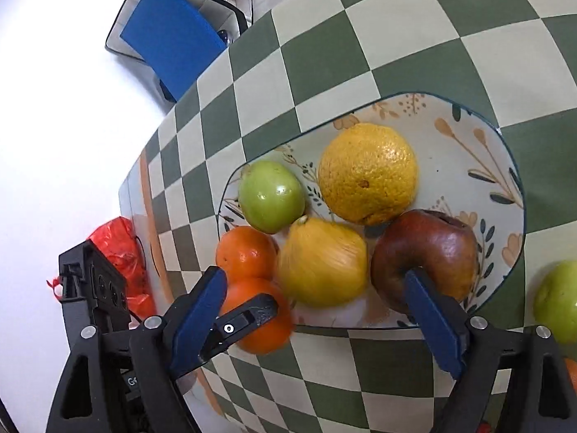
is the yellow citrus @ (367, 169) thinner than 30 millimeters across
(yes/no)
No.

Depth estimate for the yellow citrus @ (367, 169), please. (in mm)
Approx. 124 millimeters.

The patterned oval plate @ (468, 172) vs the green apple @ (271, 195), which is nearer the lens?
The patterned oval plate.

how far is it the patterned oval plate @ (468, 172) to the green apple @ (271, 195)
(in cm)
Approx. 13.5 centimeters.

